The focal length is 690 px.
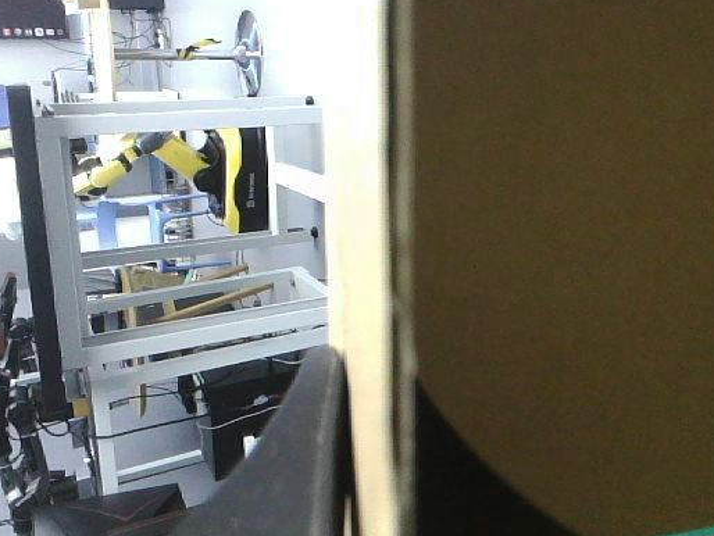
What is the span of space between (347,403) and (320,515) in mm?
29

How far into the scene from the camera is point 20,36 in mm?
3505

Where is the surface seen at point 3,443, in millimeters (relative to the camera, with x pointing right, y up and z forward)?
(-968, -478, 1933)

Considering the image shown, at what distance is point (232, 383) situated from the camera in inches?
92.43

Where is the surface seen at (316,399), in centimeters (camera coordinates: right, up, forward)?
(-0.6, -1.8, 9.7)

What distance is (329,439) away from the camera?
88 mm

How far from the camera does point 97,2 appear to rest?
3.152m

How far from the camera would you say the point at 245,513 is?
7.2cm

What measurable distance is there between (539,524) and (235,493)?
0.104 ft

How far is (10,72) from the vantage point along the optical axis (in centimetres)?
352.2

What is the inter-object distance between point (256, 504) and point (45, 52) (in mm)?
4033

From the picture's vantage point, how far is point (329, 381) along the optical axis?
10.3 centimetres

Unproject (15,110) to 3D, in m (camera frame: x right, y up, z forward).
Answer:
(-0.725, 0.336, 1.446)

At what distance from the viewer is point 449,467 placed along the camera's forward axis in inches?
3.18

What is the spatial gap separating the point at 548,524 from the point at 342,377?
0.042 metres

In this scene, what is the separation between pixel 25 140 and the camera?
4.811ft
